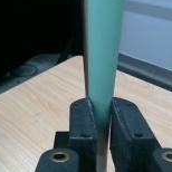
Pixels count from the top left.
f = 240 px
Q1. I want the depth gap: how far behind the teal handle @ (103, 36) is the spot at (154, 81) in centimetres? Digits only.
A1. 165.4

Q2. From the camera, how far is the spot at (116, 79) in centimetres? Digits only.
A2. 68.0

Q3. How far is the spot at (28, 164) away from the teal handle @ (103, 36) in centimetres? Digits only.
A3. 42.1

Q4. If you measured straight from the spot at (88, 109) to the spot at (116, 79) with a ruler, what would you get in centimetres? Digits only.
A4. 59.4

